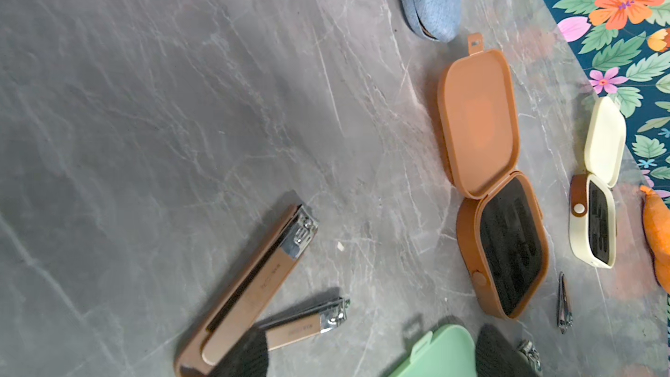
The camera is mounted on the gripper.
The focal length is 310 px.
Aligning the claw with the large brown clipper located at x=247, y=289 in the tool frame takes 6.3 cm left and 3.0 cm down.
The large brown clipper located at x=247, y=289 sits 8.3 cm from the gripper's fingertips.
